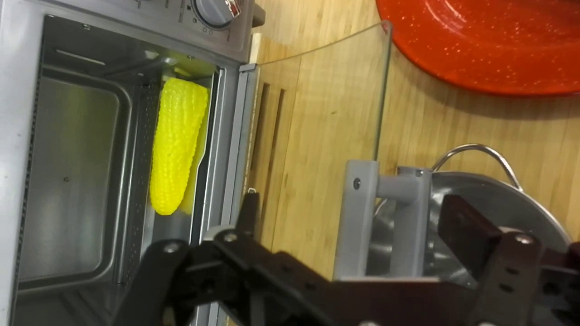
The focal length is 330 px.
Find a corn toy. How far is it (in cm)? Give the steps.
Location: (177, 145)
Edge pixels: (167, 214), (187, 81)
Apparent size = sqrt((187 - 167)^2 + (214 - 81)^2) = 134 px
Physical size ≈ 15.8 cm
Distance from the camera = focal length * physical size / apparent size = 330 * 15.8 / 134 = 38.9 cm
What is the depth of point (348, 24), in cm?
32.2
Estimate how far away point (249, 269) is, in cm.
9.4
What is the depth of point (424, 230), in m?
0.200
